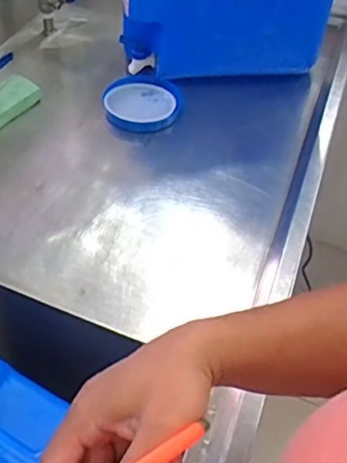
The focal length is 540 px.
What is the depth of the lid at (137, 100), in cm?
85.7
